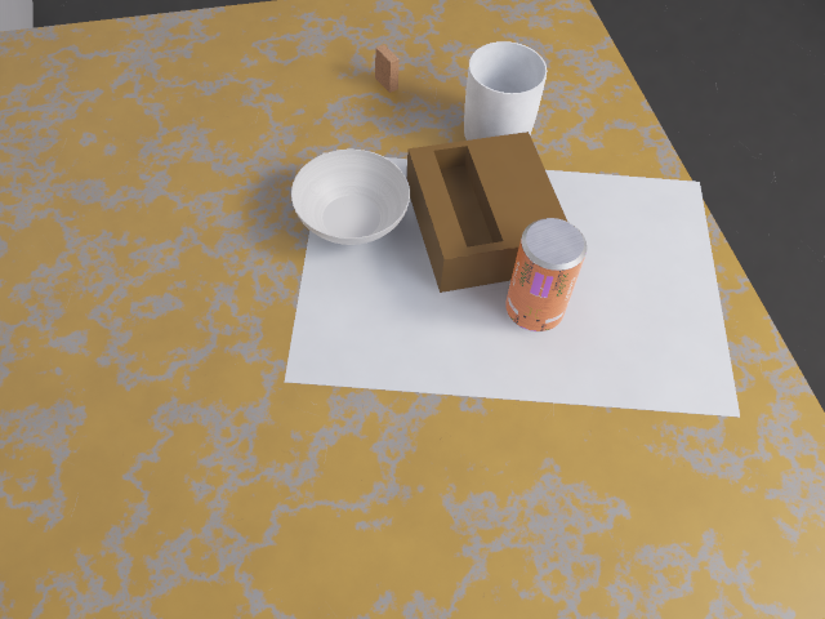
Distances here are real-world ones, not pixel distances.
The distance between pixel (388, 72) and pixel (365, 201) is 20.3 cm.
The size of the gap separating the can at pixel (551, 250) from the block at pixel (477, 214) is 1.0 cm.
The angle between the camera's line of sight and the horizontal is 56°.
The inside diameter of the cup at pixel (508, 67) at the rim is 9.0 cm.
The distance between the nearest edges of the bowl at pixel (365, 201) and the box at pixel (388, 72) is 15.9 cm.
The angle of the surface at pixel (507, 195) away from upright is 90°.
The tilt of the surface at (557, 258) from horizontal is 3°.
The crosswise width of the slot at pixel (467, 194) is 4.1 cm.
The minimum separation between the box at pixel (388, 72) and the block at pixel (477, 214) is 16.3 cm.
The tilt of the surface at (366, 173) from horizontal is 51°.
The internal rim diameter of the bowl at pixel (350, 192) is 13.3 cm.
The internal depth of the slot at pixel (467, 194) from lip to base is 3.3 cm.
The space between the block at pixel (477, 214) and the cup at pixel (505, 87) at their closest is 1.8 cm.
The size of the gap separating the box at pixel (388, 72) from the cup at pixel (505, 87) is 10.4 cm.
